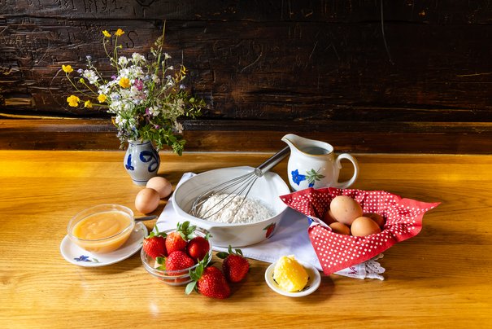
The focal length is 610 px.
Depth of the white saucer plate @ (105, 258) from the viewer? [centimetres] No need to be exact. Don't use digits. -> One hundred three centimetres.
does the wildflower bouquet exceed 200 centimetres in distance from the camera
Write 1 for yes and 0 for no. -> 0
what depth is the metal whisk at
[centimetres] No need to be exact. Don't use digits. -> One hundred twenty-one centimetres.
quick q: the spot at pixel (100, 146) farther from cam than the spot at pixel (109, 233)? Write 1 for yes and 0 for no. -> 1
